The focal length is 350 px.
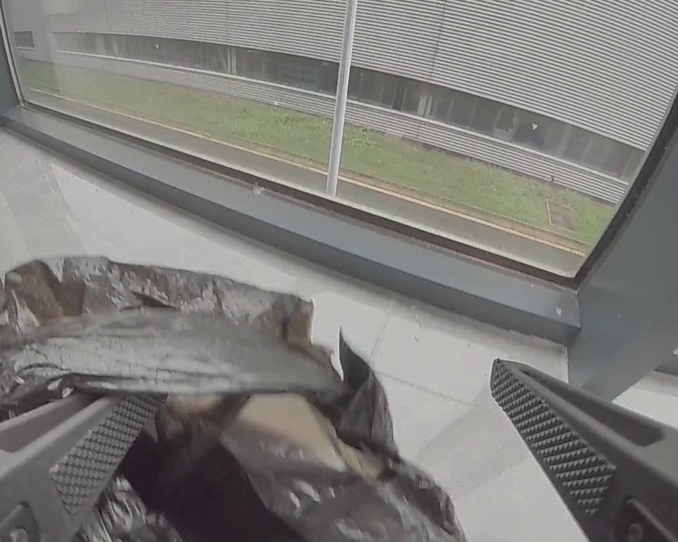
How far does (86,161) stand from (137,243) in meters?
0.288

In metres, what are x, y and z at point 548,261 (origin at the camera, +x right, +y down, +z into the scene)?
(0.308, -0.003, 0.469)

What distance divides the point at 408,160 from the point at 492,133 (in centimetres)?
11.8

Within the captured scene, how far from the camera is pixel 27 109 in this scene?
2.193 feet

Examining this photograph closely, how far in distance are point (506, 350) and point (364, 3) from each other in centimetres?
47.8

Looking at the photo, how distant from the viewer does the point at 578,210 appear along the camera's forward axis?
0.404m

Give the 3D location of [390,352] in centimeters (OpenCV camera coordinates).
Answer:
(6.3, 10.2, 43.1)

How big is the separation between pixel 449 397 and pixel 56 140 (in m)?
0.891

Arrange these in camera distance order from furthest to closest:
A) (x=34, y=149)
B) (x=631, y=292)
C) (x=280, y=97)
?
1. (x=34, y=149)
2. (x=280, y=97)
3. (x=631, y=292)

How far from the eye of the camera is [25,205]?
19.78 inches

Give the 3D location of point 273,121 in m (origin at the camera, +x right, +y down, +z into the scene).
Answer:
(-0.099, -0.221, 0.479)

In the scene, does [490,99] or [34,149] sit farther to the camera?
[34,149]

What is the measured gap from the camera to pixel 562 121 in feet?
1.118

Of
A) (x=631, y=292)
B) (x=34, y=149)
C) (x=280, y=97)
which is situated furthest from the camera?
(x=34, y=149)

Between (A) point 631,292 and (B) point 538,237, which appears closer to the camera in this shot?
(A) point 631,292

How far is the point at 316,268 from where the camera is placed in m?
0.503

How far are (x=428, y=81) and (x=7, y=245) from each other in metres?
0.701

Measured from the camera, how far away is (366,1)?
0.323 metres

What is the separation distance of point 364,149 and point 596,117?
0.990 feet

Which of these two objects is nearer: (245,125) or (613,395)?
(613,395)

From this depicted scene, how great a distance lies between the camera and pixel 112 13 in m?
0.427

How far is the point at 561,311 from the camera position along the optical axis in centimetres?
43.7

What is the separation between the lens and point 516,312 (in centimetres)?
44.1
